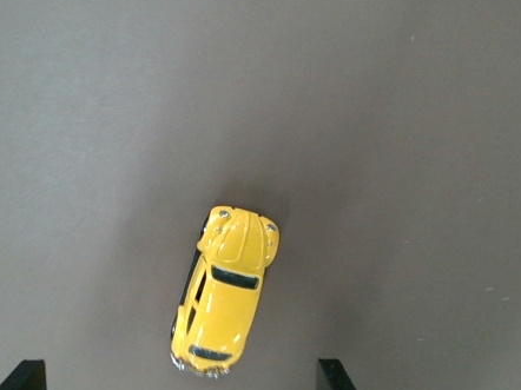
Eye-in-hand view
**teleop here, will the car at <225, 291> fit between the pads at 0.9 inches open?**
no

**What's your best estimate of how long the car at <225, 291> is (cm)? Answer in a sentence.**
The actual length of the car at <225, 291> is close to 10.7 centimetres.

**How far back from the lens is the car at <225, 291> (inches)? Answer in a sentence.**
In this image, the depth of the car at <225, 291> is roughly 10.7 inches.

